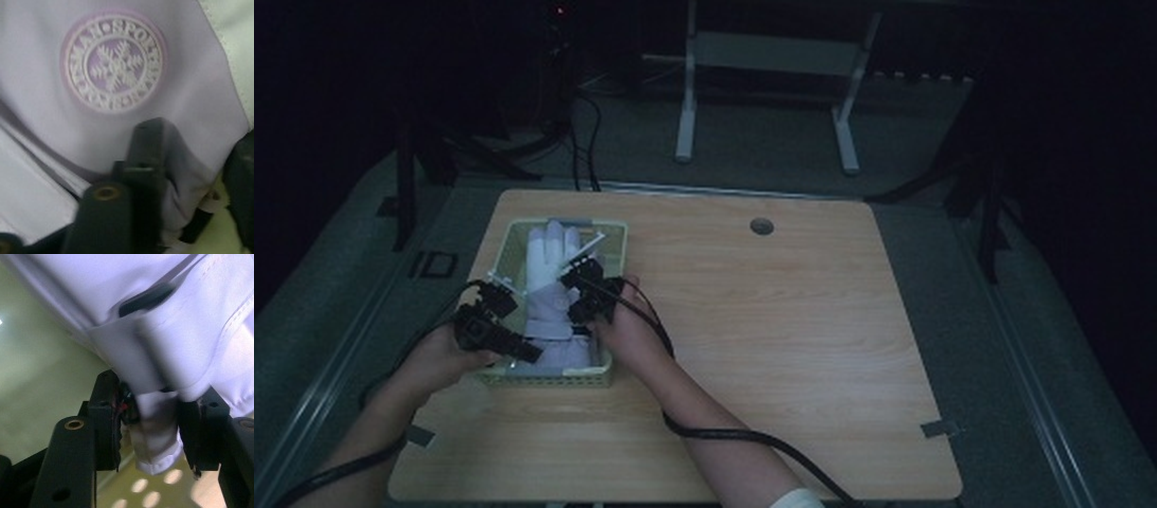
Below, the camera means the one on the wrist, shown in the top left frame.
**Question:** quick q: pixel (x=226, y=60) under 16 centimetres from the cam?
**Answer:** Yes

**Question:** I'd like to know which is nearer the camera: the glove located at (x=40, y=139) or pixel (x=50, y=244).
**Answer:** pixel (x=50, y=244)

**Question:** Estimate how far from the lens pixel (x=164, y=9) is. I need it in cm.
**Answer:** 8.7

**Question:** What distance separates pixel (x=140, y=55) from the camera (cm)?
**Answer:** 8.8

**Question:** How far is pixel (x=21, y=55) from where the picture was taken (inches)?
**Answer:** 3.7

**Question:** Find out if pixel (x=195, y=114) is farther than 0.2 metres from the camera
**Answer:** No

